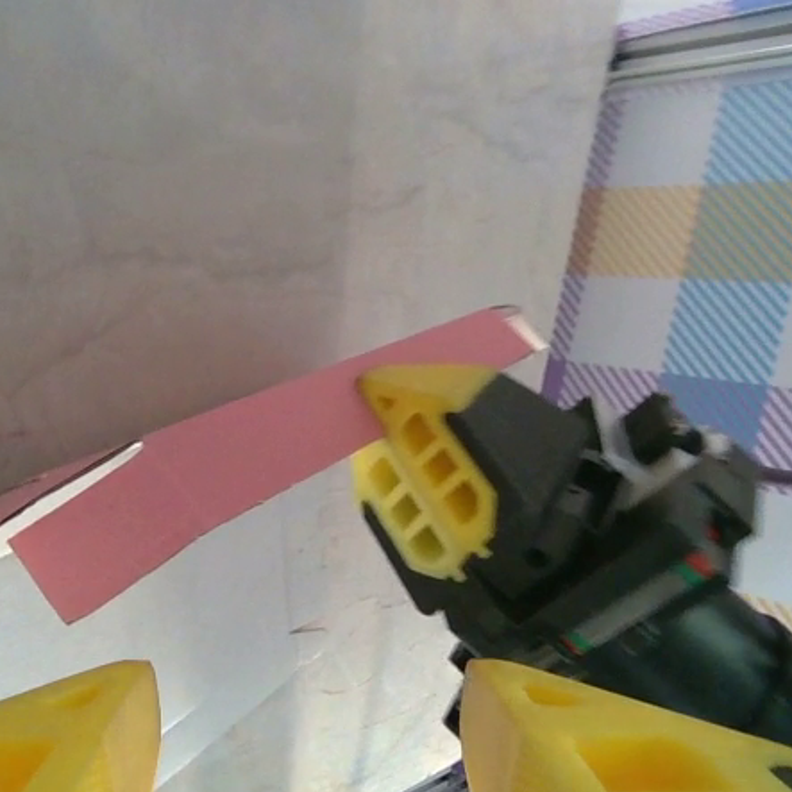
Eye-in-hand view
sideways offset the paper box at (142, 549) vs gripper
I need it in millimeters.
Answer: 33 mm left
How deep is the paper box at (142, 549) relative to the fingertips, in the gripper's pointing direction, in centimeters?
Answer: approximately 4.9 cm
